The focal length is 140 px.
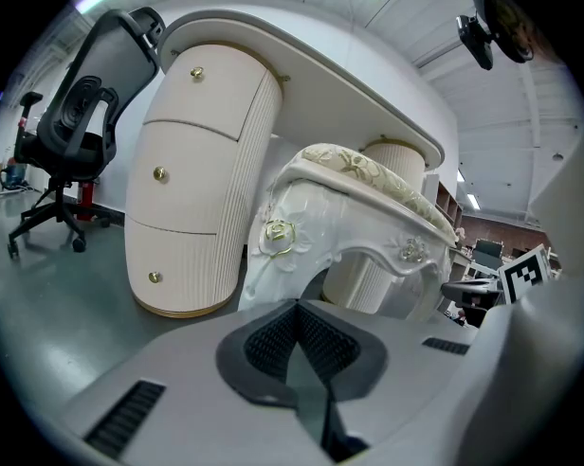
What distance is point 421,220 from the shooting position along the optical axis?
0.453 feet

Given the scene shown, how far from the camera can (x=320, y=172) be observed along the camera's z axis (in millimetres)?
104

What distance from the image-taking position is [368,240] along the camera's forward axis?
0.423 feet

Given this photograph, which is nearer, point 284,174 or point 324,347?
point 324,347

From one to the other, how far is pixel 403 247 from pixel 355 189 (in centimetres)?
10.0

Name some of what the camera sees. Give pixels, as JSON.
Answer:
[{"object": "black office chair", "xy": [79, 122]}]

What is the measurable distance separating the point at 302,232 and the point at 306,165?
2.04 inches

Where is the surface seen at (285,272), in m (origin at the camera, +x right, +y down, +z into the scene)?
(-0.005, 0.030, 0.105)

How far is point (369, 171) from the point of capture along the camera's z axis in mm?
112

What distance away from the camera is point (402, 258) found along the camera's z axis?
0.14m

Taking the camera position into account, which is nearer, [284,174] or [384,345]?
[384,345]

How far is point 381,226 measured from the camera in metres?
0.13

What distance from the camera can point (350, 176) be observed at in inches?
4.38

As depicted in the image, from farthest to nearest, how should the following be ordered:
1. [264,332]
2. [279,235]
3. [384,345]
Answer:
[279,235], [264,332], [384,345]

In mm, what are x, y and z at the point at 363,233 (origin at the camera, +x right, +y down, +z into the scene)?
(67, 0, 126)

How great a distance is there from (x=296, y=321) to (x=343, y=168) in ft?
0.42

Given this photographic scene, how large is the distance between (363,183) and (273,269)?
0.10 metres

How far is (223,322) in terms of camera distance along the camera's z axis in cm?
7.5
